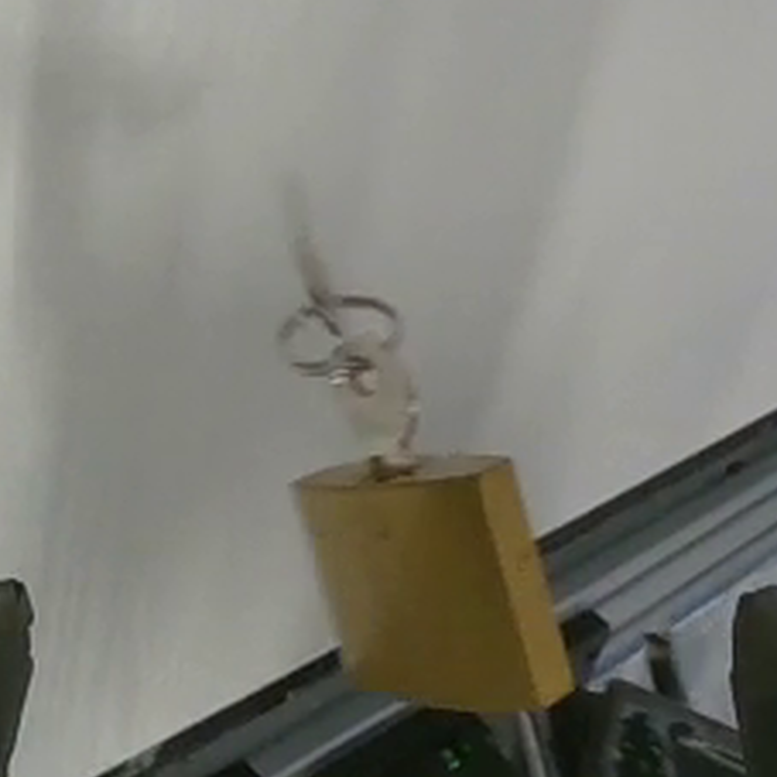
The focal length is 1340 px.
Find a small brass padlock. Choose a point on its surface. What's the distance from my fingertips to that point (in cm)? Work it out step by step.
Where the fingertips would meet: pixel (372, 603), depth ≈ 14.9 cm
Small brass padlock: pixel (422, 552), depth ≈ 16.7 cm
Forward = object depth - fingertip depth = 16.7 - 14.9 = 1.8 cm
Right of the fingertips ≈ 0.6 cm
Down from the fingertips ≈ -0.4 cm
Total distance = √(forward² + right² + down²) = √(1.8² + 0.6² + (-0.4)²) = 1.9 cm
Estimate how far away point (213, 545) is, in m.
0.291
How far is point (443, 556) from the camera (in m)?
0.165
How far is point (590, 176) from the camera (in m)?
0.320
